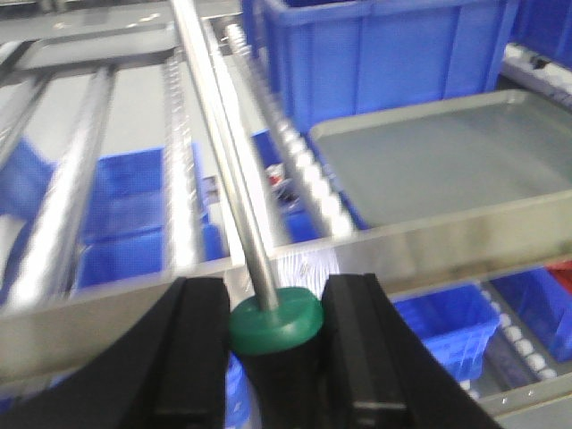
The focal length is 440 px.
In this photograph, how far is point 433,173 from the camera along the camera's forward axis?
0.540 metres

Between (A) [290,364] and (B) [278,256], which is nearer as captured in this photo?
(A) [290,364]

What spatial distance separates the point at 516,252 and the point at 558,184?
10.6cm

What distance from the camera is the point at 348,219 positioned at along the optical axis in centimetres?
49.1

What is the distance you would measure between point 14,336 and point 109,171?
1101mm

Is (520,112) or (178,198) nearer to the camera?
(178,198)

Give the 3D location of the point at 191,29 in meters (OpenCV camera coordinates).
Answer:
(-0.018, -0.036, 0.096)

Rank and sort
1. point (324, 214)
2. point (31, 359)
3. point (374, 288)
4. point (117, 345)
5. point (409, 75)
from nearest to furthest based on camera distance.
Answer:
point (117, 345) < point (374, 288) < point (31, 359) < point (324, 214) < point (409, 75)

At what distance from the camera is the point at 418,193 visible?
0.512 m

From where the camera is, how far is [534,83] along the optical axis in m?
0.694

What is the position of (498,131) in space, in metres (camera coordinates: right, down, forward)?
(0.303, -0.086, 0.610)

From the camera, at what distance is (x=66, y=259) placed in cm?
48.9

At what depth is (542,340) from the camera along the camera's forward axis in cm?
92.4

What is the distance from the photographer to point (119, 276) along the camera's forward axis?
1.070 meters

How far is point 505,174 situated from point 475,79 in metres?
0.180

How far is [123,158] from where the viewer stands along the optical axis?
1406 mm

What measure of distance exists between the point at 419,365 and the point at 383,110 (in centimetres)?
58.9

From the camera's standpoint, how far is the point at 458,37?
0.590 meters

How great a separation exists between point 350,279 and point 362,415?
42mm

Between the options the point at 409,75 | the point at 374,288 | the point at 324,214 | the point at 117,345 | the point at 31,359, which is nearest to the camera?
the point at 117,345

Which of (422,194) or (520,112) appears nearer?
(422,194)

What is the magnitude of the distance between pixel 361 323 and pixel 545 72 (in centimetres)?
79.8

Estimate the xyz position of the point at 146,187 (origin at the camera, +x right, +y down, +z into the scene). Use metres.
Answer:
(-0.411, -0.023, 1.389)
